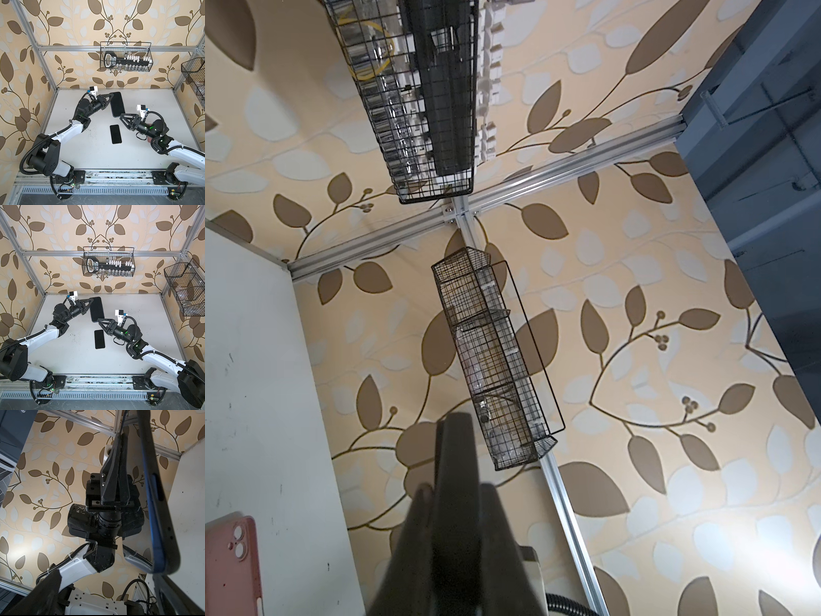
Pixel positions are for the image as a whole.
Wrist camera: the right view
Q1. Nearer to camera: the pink phone case at (x=228, y=565), or the spot at pixel (x=624, y=160)?
A1. pink phone case at (x=228, y=565)

Q2. Nearer to camera: the spot at pixel (x=519, y=319), or the spot at pixel (x=212, y=215)?
A2. spot at pixel (x=212, y=215)

Q3. Nearer to camera: the spot at pixel (x=629, y=438), or the spot at pixel (x=436, y=478)?
A3. spot at pixel (x=436, y=478)

Q4. The spot at pixel (x=529, y=269): more than 50 centimetres from the lens or not?
A4. Yep

